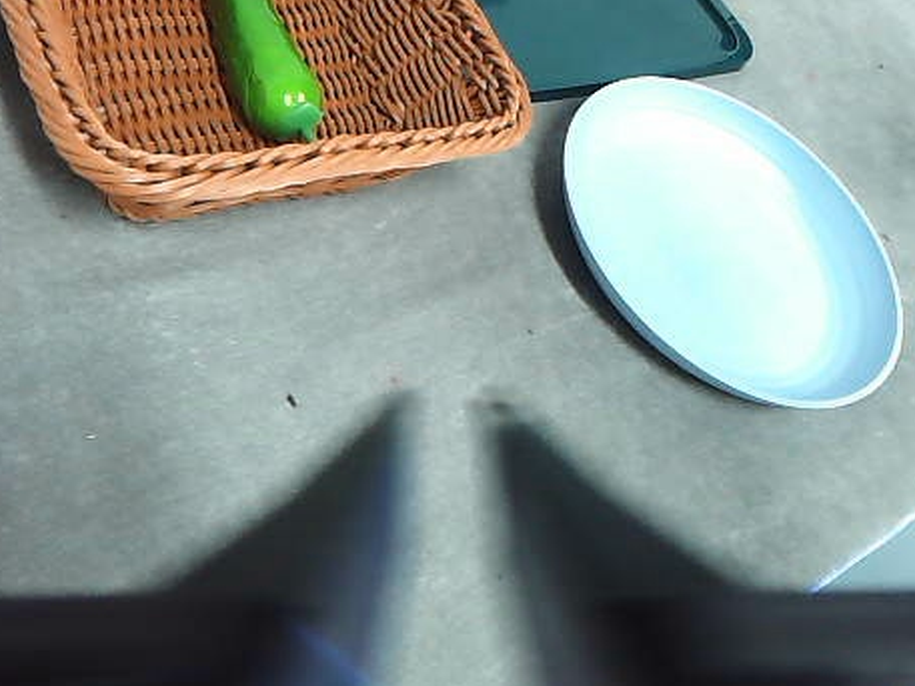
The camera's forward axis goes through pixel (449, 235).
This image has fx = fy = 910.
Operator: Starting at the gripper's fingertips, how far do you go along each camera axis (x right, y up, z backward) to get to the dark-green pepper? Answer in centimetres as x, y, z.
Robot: -7.7, 11.2, -23.8
